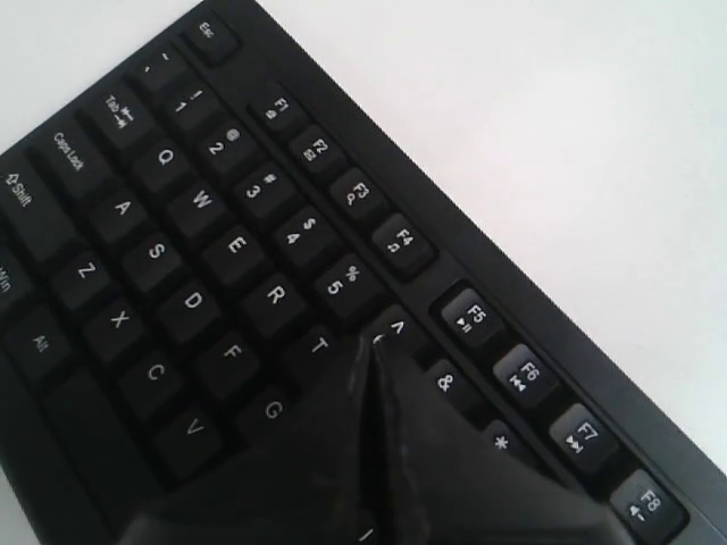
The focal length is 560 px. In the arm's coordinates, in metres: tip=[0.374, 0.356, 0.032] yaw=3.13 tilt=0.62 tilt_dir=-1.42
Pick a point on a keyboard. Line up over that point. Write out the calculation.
Keyboard: pixel (212, 220)
Where the gripper would land: (377, 404)
Gap right in the image ≈ -0.049 m
Gap up in the image ≈ 0.050 m
Image right, in the arm's axes = (cos(yaw), sin(yaw)) = (cos(3.13), sin(3.13)) = (-1.000, 0.012)
Image up, in the arm's axes = (-sin(yaw), cos(yaw)) = (-0.012, -1.000)
Move = gap right · image right + gap up · image up = -0.049 · (-1.000, 0.012) + 0.050 · (-0.012, -1.000) = (0.048, -0.051) m
New position = tip + move = (0.374, 0.356) + (0.048, -0.051) = (0.422, 0.305) m
Distance to move = √(0.048² + (-0.051)²) = 0.070 m
Lined up before moving (within 0.02 m)? 0.070 ≥ 0.02, so no
